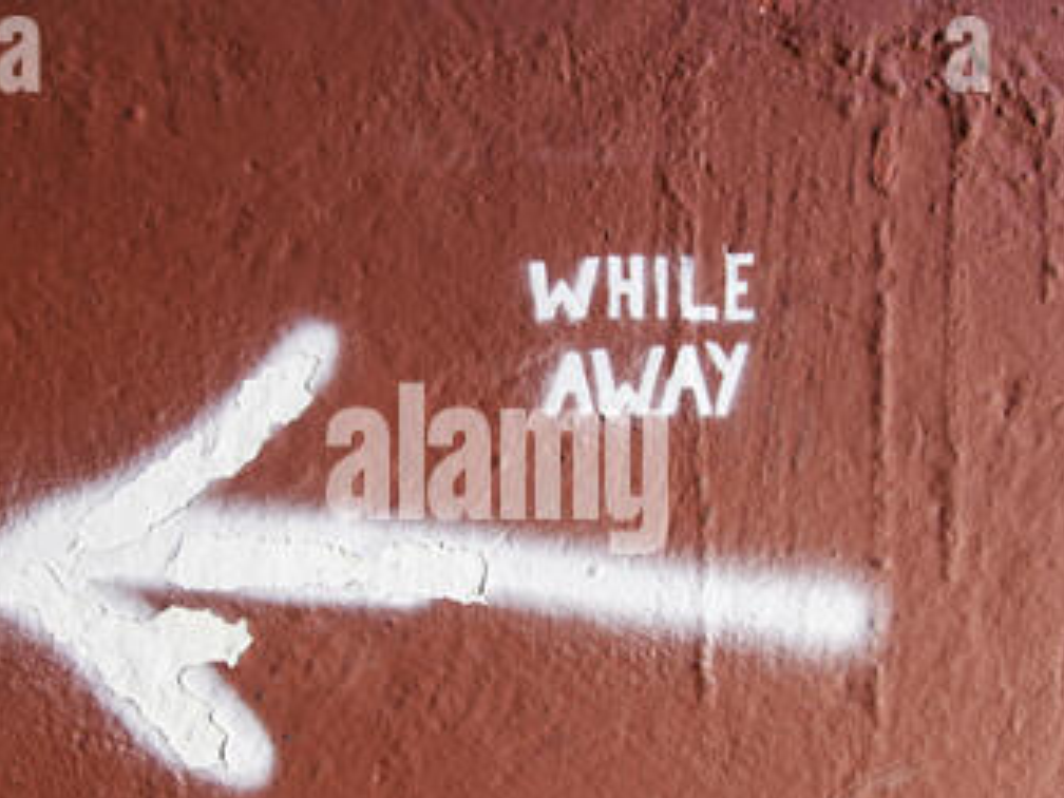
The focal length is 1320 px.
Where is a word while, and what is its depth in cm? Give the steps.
Location: (638, 289)
Endpoints: (530, 286), (748, 289)
Span in pixels = √((748 − 530)² + (289 − 286)²) = 218 px
Physical span ≈ 9.2 cm
Distance from the camera = focal length × physical span ÷ span in pixels = 1320 × 9.2 ÷ 218 = 55.7 cm
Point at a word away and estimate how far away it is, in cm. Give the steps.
Location: (647, 384)
Endpoints: (549, 391), (742, 375)
Span in pixels = √((742 − 549)² + (391 − 375)²) = 194 px
Physical span ≈ 8.1 cm
Distance from the camera = focal length × physical span ÷ span in pixels = 1320 × 8.1 ÷ 194 = 55.1 cm
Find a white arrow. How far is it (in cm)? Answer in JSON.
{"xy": [321, 565], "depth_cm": 55.6}
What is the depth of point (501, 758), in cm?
55.9
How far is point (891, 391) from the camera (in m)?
0.554
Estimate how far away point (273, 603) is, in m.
0.555
